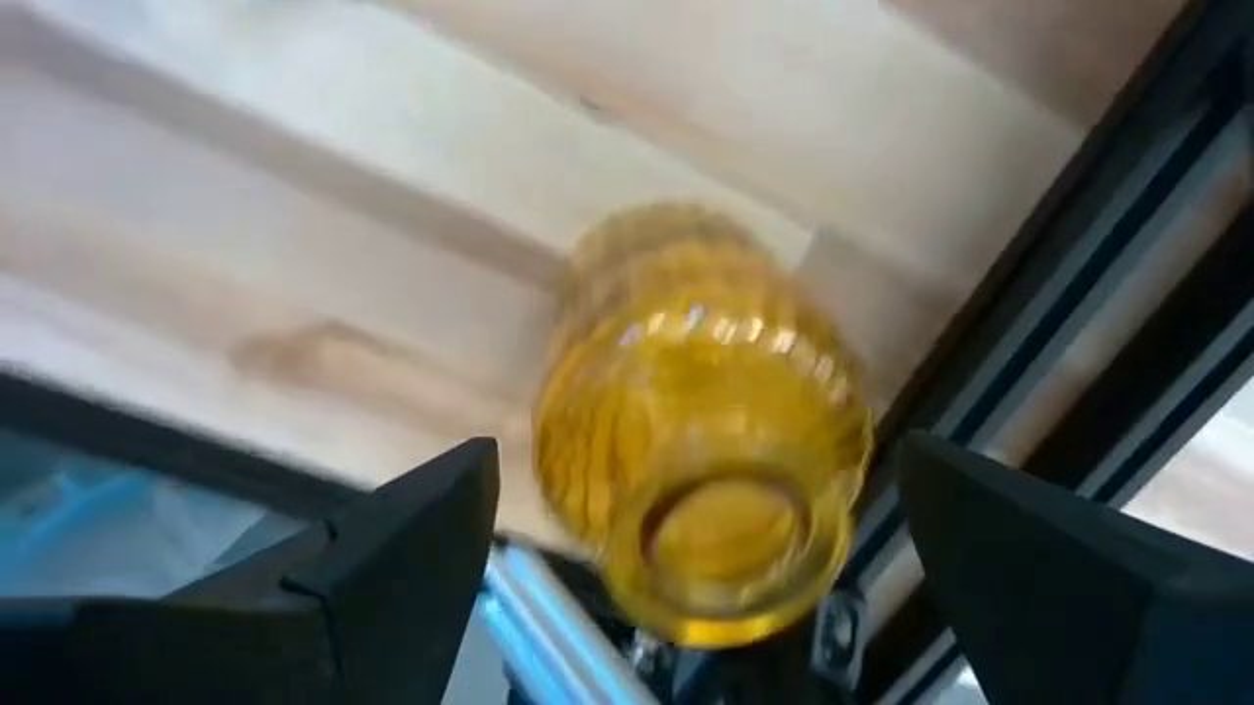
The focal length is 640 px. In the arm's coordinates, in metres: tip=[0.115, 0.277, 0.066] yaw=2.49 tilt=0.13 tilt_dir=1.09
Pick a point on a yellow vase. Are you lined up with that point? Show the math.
Yellow vase: pixel (702, 418)
Where the gripper would land: (702, 461)
Offset right in the image ≈ -0.003 m
Offset up in the image ≈ 0.017 m
Image right, in the arm's axes = (cos(yaw), sin(yaw)) = (cos(2.49), sin(2.49)) = (-0.795, 0.606)
Image up, in the arm's axes = (-sin(yaw), cos(yaw)) = (-0.606, -0.795)
Move = offset right * image right + offset up * image up = -0.003 * (-0.795, 0.606) + 0.017 * (-0.606, -0.795) = (-0.008, -0.015) m
Goal = tip + move = (0.115, 0.277) + (-0.008, -0.015) = (0.107, 0.262) m
Distance to move = sqrt((-0.008)^2 + (-0.015)^2) = 0.017 m
Lined up (within 0.02 m)? 0.017 < 0.02, so yes
